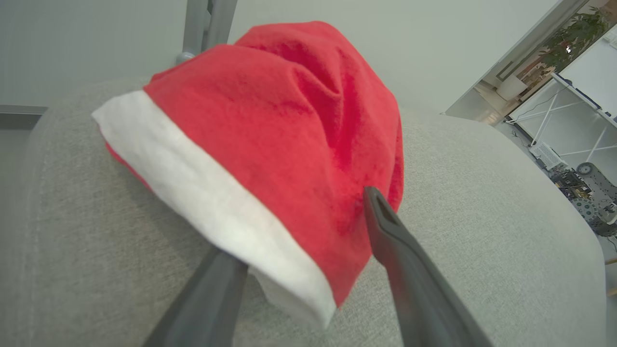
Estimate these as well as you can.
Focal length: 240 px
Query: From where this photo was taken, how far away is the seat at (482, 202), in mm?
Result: 317 mm
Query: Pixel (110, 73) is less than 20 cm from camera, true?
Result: no
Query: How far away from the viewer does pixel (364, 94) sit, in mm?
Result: 126 mm
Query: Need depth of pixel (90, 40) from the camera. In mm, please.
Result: 376 mm
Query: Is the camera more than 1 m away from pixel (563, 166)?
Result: yes
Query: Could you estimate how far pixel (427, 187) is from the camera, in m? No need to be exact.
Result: 0.27 m
